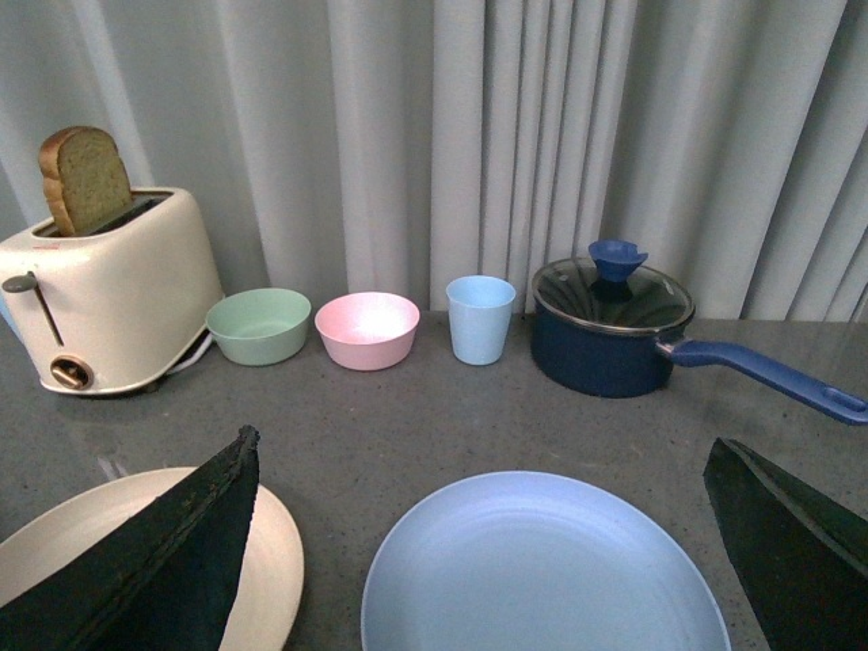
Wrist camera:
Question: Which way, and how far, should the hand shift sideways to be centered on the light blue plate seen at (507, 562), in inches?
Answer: right: 1.7

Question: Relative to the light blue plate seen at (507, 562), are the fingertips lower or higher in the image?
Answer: higher

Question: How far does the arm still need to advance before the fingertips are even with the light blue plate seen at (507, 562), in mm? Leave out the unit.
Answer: 175

